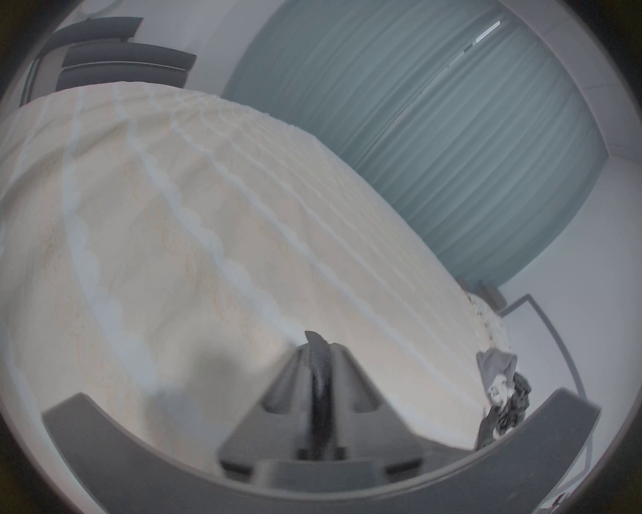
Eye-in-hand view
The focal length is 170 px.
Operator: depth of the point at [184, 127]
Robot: 178 millimetres.
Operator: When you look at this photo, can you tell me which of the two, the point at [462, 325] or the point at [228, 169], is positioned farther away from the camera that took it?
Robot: The point at [462, 325].
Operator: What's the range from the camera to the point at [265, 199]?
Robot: 195 millimetres.
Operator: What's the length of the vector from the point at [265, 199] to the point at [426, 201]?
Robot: 1392 millimetres.
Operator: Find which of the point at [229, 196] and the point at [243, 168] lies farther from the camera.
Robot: The point at [243, 168].
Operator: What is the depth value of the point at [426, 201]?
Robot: 1191 millimetres.
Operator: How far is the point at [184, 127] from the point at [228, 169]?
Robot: 124 millimetres.
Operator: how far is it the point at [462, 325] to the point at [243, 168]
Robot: 732 millimetres.
